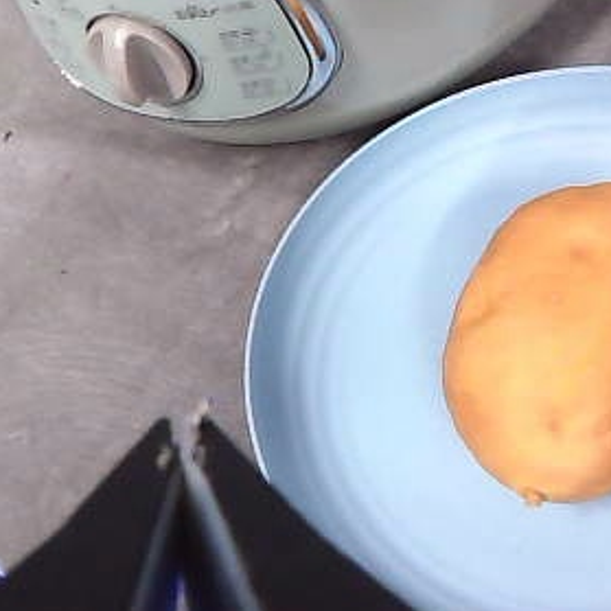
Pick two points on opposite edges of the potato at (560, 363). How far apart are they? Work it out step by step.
True size ≈ 9.2 cm
Edges: (527, 499), (606, 183)
Apparent size = √((606 − 527)² + (499 − 183)²) = 326 px
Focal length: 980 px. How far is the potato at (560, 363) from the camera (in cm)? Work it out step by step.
Depth = focal length × true size ÷ apparent size = 980 × 9.2 ÷ 326 = 27.7 cm
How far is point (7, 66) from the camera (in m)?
0.488
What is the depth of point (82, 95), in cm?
45.8
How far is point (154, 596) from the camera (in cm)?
10.0
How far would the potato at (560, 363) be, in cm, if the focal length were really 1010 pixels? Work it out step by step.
Depth = focal length × true size ÷ apparent size = 1010 × 9.2 ÷ 326 = 28.5 cm
